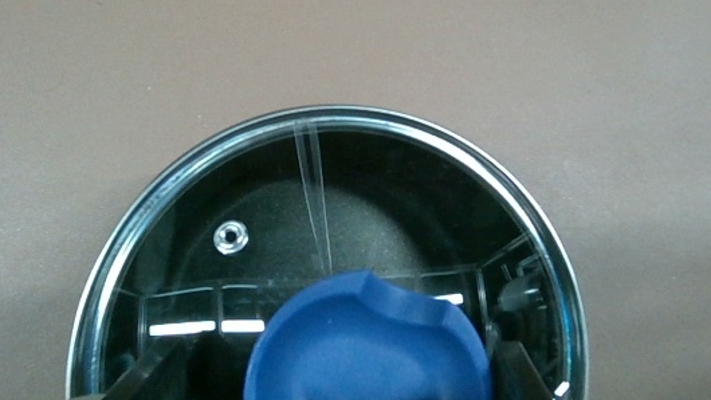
The horizontal offset in the image from the tool tip to the lid near <383, 193> is 1.5 cm to the right.
The forward offset of the lid near <383, 193> from the gripper's fingertips along the gripper's axis is 8.3 cm.
Looking through the wrist camera, the vertical separation between the gripper's forward line and the lid near <383, 193> is 4.6 cm up.
Looking through the camera, the blue knob near <368, 385> is about 12.7 cm away.
